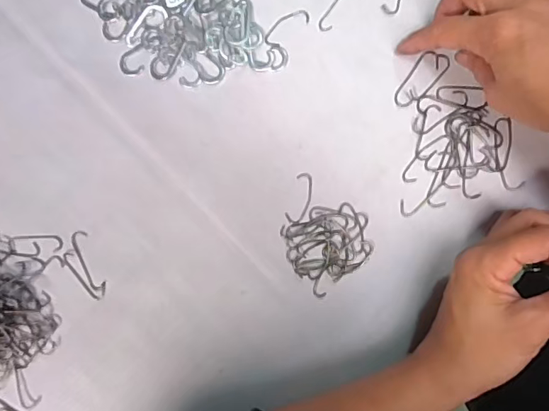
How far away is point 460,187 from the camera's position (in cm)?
31.5

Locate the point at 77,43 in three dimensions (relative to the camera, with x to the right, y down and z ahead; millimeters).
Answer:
(-143, -118, 348)

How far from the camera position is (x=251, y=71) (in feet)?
1.10

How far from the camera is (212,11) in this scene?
33.6 cm

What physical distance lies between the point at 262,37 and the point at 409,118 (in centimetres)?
12.0

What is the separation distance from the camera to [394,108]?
32.3cm

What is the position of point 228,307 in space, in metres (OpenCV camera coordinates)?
(-0.032, 0.072, 0.332)

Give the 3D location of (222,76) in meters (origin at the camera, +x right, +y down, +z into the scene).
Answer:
(-0.037, -0.093, 0.337)

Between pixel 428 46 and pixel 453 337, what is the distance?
0.587 ft

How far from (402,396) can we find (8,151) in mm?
317

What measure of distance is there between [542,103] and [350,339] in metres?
0.19

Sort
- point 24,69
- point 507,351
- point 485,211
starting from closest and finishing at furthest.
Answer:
point 507,351 → point 485,211 → point 24,69

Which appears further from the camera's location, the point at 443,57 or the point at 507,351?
the point at 443,57

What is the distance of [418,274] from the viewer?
313 mm

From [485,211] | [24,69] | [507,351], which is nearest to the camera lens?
[507,351]

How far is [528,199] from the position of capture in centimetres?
30.9

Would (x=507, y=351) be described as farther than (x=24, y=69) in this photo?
No

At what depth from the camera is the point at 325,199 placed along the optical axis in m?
0.33

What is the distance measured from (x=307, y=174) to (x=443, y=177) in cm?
9.4

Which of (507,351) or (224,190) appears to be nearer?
(507,351)

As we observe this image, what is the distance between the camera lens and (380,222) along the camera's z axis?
322mm

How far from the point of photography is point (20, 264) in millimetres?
344

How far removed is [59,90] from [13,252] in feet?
0.40
